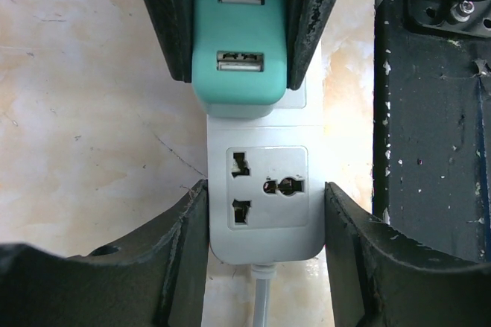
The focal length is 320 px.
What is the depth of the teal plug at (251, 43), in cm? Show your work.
Real size: about 2.4 cm
Edge pixels: (194, 43), (286, 44)
Apparent size = sqrt((286 - 194)^2 + (44 - 43)^2) = 92 px
Depth = focal length * real size / apparent size = 320 * 2.4 / 92 = 8.3 cm
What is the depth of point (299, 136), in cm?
13.4
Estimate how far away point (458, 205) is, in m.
0.183
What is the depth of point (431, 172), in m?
0.185
